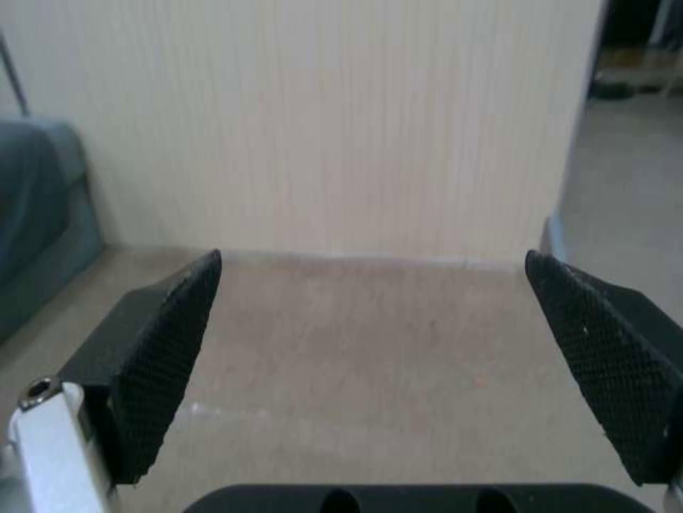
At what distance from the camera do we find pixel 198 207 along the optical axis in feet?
3.126

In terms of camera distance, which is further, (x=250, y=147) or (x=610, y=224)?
(x=610, y=224)

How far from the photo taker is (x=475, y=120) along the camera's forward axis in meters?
0.772

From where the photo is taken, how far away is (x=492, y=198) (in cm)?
84.5

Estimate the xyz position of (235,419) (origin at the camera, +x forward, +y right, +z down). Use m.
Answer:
(0.608, -0.186, 0.212)

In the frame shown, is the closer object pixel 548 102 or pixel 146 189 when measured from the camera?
pixel 548 102

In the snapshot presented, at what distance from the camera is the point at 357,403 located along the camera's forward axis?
24.61 inches

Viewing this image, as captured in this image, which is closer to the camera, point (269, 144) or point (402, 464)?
point (402, 464)

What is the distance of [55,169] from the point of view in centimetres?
82.7

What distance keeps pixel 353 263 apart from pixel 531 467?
1.771 ft

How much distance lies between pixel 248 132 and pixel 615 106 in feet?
7.606

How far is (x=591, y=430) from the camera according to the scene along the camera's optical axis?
0.572m

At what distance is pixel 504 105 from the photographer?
0.750 metres

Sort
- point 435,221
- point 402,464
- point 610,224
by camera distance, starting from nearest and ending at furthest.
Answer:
point 402,464
point 435,221
point 610,224

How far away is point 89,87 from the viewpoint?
2.760 feet

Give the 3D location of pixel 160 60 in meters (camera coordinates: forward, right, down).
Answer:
(0.795, -0.418, -0.341)

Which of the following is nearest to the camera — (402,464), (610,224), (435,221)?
(402,464)

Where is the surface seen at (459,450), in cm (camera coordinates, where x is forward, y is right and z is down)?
(55.8, 19.0, 23.3)

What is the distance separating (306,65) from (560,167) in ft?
1.985

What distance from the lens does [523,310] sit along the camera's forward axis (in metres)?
0.797

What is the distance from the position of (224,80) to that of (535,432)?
0.824 metres

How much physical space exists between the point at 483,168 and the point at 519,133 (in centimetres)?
9.3

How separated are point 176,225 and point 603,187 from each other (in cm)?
146.6
